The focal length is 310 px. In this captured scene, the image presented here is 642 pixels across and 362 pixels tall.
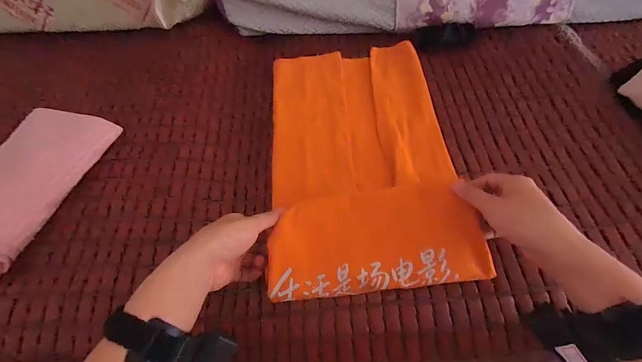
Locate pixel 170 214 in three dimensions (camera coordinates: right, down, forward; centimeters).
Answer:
(-21.2, 4.7, 43.8)

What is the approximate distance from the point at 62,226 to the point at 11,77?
0.305m

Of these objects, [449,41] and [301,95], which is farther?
[449,41]

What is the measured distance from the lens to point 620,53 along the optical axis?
0.598m

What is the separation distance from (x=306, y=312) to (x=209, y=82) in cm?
42.8

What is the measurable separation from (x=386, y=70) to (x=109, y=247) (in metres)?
0.501

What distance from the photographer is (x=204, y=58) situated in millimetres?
589

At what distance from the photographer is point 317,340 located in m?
0.361

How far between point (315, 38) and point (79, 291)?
56.1 centimetres

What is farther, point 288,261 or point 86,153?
point 86,153

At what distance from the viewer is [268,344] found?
0.367m

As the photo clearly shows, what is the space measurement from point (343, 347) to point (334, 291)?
67 mm

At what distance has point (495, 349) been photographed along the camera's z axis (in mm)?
338

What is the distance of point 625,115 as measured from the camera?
467mm

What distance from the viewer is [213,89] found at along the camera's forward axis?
1.840 feet

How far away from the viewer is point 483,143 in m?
0.479

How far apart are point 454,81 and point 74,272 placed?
631 millimetres

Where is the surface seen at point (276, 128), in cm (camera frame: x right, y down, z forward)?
(-7.1, -8.3, 49.3)

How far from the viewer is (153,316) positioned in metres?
0.256

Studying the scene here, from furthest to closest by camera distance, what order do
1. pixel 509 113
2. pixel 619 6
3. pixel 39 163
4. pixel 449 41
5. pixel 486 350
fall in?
pixel 619 6, pixel 449 41, pixel 509 113, pixel 39 163, pixel 486 350

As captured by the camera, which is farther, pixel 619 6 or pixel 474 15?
pixel 619 6

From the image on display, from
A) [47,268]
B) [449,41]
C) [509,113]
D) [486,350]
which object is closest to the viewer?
[486,350]

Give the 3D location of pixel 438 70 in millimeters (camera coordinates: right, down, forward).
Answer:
(210, -196, 554)
